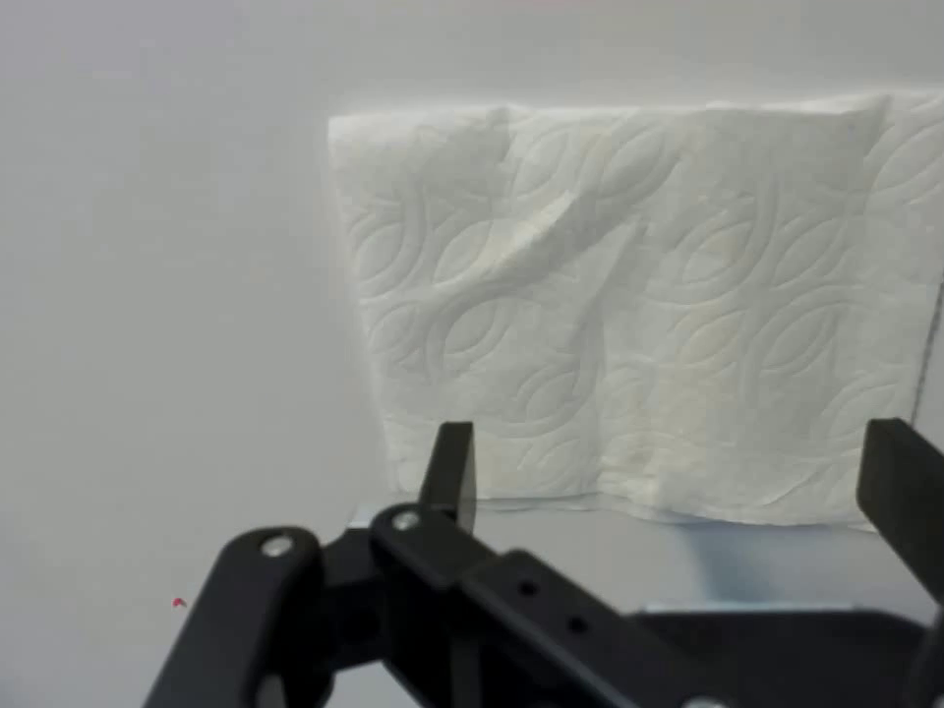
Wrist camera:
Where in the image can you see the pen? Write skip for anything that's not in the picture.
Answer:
skip
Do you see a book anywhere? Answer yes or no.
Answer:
no
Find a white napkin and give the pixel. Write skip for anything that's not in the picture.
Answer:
[652, 296]
